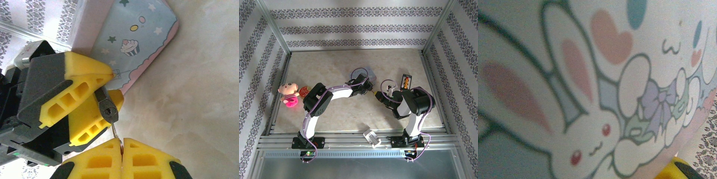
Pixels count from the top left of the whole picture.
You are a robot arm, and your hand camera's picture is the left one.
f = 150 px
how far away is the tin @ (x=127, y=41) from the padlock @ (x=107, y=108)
approx 5.8 centimetres

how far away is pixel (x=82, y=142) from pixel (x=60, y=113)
approx 4.7 centimetres

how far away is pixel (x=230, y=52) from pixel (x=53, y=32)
approx 81.9 centimetres

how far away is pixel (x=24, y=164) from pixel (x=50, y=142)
approx 69.5 centimetres

